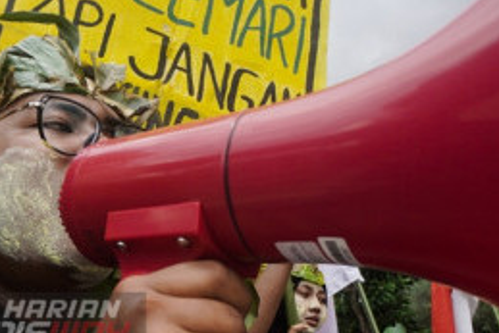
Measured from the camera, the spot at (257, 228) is 17.7 inches away.
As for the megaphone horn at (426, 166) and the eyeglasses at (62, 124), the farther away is the eyeglasses.
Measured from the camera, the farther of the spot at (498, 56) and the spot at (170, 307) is the spot at (170, 307).
